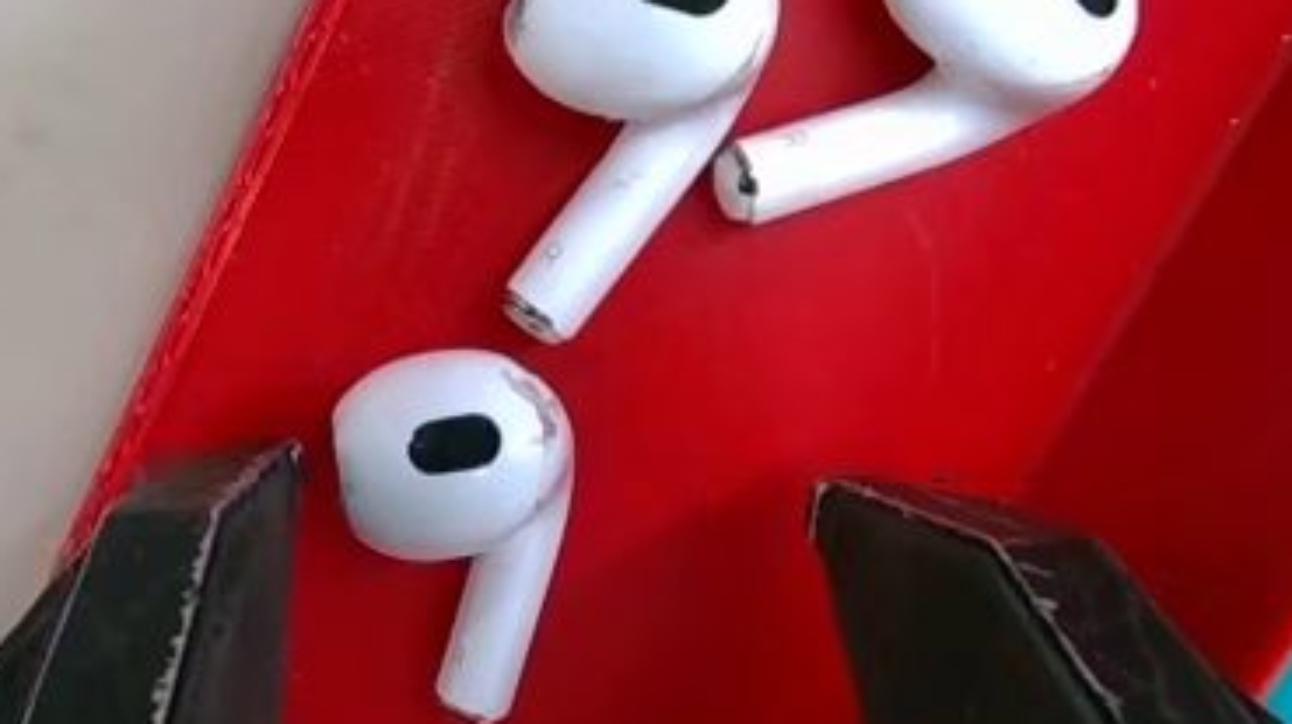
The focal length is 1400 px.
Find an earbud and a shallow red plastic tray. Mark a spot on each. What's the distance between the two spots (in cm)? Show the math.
Earbud: at (456, 445), depth ≈ 9.1 cm
Shallow red plastic tray: at (1188, 320), depth ≈ 10.6 cm
Offset across the image ≈ 5.7 cm
Depth offset = 10.6 - 9.1 = 1.5 cm
Straight-line distance = √(offset across the image² + depth offset²) = √(5.7² + 1.5²) = 5.9 cm
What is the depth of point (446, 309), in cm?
10.1
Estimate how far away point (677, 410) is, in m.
0.106
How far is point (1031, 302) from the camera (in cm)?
10.9
